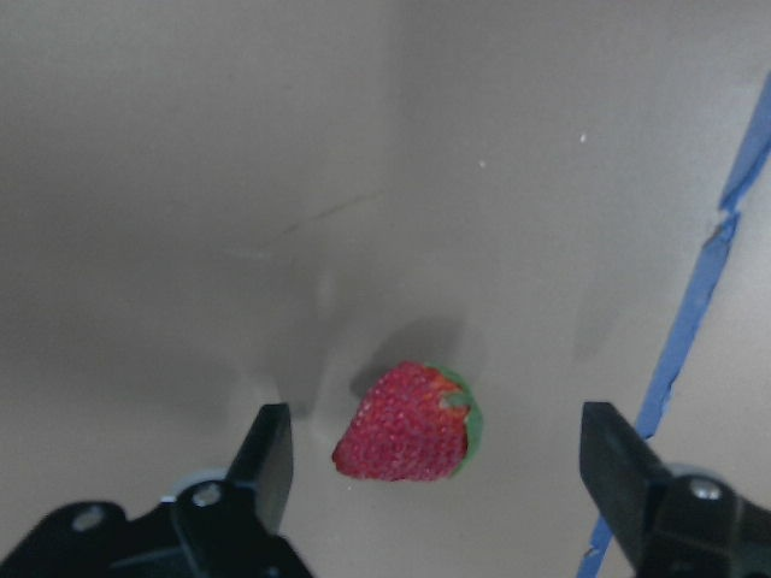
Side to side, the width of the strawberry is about 3.2cm.
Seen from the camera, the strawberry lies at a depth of 13.7cm.
